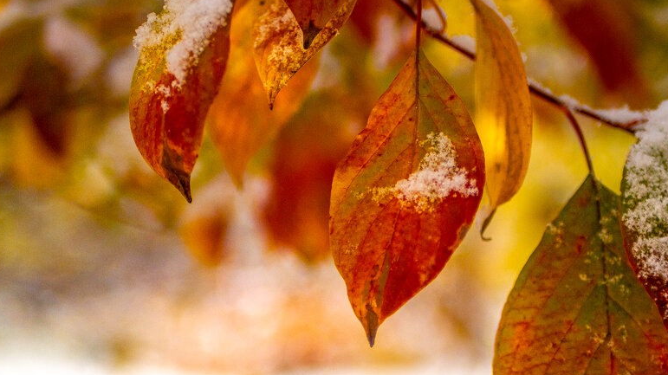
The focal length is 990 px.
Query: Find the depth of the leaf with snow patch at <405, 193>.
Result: 0.207 m
